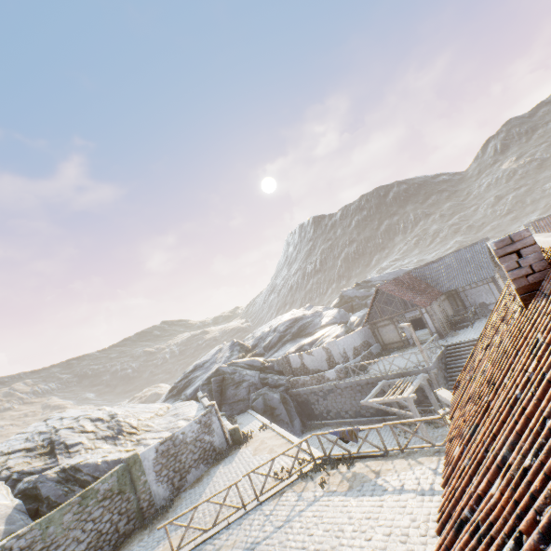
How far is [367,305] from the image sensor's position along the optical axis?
146 feet

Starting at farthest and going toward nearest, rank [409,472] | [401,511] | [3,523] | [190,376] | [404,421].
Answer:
[190,376] → [3,523] → [404,421] → [409,472] → [401,511]

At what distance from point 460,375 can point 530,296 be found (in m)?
4.29

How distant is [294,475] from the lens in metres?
13.3

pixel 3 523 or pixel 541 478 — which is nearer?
pixel 541 478

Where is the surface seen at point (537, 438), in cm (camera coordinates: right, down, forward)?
(235, 147, 271)

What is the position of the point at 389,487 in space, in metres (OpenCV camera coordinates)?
(3.84, 7.18, 10.13)

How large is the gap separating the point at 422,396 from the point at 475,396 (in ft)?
56.2

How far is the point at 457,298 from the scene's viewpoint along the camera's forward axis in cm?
2818

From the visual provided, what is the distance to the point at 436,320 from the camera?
24869 mm

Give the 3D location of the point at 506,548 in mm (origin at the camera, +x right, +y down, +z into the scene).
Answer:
(1799, 2134, 2352)

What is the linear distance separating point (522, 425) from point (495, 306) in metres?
5.45

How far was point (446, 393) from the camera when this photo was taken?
8403 millimetres

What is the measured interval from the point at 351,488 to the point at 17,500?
1633cm

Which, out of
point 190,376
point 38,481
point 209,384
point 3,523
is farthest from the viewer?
point 190,376

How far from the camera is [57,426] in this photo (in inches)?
898

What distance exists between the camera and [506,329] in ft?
17.9

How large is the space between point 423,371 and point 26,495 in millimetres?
23960

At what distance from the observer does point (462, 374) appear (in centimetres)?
779

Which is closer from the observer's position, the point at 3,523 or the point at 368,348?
the point at 3,523

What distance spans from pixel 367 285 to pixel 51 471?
4324 cm

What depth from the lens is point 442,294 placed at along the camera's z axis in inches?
1107

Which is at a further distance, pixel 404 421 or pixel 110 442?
pixel 110 442
